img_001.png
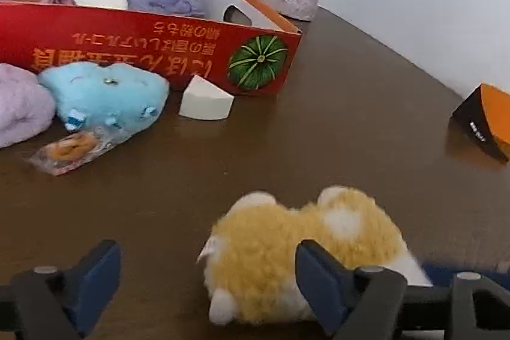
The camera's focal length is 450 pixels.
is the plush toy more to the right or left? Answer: left
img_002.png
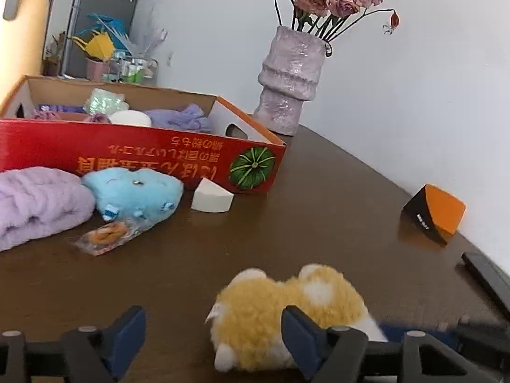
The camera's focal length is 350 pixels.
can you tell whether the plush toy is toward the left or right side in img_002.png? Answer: left
